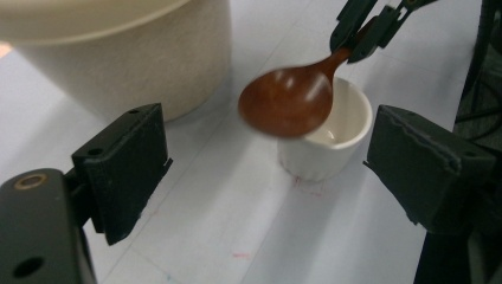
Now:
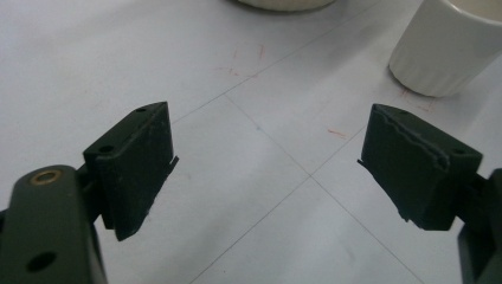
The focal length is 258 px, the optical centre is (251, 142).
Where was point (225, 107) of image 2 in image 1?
[133, 263]
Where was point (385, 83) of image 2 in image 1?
[278, 174]
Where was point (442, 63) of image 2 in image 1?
[312, 167]
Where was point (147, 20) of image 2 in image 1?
hidden
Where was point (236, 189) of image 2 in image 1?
out of view
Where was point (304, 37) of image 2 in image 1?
[196, 142]
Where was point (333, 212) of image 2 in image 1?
out of view
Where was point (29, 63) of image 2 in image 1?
out of view
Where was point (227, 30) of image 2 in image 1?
hidden
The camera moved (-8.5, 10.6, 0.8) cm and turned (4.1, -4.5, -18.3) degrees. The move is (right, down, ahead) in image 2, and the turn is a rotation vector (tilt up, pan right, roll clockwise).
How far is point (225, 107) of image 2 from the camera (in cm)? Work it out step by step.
Match in image 1: (133, 263)
Lens distortion: small
With the camera's turn undone = (133, 263) rotated by (-4.1, 4.5, 18.3) degrees = (119, 240)
Disparity in y = 240 - 107 = 133 px
Pixels from centre = 240 - 142 = 98 px
Depth = (focal length × move down - pixels from centre × move ahead) / disparity = (258 × 10.6 - 98 × 0.8) / 133 = (2734.8 - 78.4) / 133 = 2656.4 / 133 = 20.0 cm
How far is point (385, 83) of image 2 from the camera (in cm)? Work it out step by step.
Match in image 1: (278, 174)
Lens distortion: small
With the camera's turn undone = (278, 174) rotated by (-4.1, 4.5, 18.3) degrees = (284, 203)
Disparity in y = 203 - 83 = 120 px
Pixels from centre = 203 - 142 = 61 px
Depth = (focal length × move down - pixels from centre × move ahead) / disparity = (258 × 10.6 - 61 × 0.8) / 120 = (2734.8 - 48.8) / 120 = 2686 / 120 = 22.4 cm
